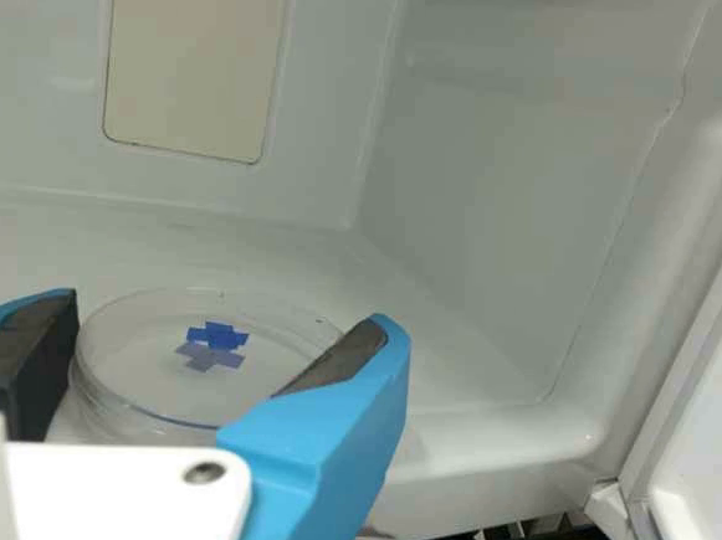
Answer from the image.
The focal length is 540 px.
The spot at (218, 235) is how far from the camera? Roughly 36.4cm
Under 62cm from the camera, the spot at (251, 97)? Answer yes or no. Yes
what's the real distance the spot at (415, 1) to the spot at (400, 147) Roughly 9.9cm
